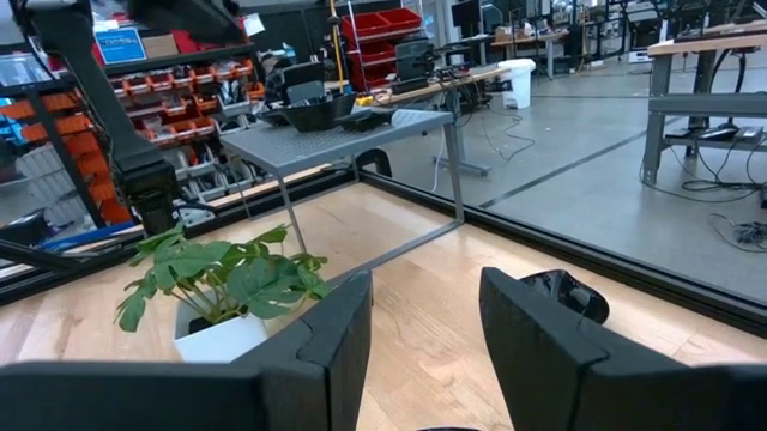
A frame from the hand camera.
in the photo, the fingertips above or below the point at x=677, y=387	Above
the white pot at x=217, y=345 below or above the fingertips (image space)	Below
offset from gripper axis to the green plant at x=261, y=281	4.2in left; 3.8in down
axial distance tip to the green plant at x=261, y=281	6.6in
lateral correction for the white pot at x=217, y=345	Left
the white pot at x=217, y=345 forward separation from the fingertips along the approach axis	6.7in
